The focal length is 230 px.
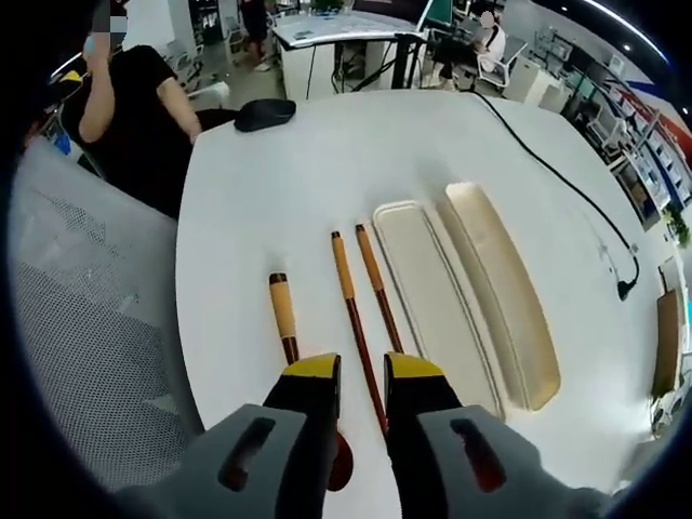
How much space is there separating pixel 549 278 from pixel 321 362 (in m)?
0.27

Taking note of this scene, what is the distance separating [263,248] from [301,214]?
51mm

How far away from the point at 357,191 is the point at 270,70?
3222 mm

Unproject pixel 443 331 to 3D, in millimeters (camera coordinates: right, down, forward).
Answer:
(75, 66, 180)

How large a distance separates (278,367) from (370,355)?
0.08m

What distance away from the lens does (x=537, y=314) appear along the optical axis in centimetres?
16.4

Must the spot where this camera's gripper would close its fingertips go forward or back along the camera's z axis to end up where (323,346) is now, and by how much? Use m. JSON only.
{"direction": "forward", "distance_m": 0.044}

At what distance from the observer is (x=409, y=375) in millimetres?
84

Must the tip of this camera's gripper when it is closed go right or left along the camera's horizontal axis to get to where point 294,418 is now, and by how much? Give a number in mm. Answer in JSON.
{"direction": "left", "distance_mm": 31}

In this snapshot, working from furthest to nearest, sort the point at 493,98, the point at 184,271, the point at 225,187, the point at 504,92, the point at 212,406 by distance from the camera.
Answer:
the point at 504,92 → the point at 493,98 → the point at 225,187 → the point at 184,271 → the point at 212,406

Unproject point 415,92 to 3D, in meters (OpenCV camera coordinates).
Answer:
(0.118, -0.329, 0.363)

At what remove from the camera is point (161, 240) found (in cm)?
23.7

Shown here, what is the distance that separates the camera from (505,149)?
0.992 ft

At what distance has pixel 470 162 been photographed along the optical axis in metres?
0.27

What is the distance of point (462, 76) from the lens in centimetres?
143.3

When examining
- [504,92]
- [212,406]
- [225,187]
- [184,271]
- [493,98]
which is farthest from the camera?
[504,92]

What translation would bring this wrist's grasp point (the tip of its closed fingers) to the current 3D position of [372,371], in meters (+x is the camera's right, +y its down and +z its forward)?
(0.001, 0.034, 0.033)

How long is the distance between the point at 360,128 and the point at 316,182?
4.86 inches

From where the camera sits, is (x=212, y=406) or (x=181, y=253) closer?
(x=212, y=406)

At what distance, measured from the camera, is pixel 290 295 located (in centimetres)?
18.3

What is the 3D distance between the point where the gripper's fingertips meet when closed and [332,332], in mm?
59

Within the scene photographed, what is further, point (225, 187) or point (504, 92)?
point (504, 92)

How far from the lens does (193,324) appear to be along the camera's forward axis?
0.17 m

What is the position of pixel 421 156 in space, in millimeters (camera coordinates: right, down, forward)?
(84, -130, 270)

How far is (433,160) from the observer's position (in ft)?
0.88

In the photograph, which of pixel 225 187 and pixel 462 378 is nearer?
pixel 462 378

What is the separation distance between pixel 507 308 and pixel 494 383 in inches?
2.85
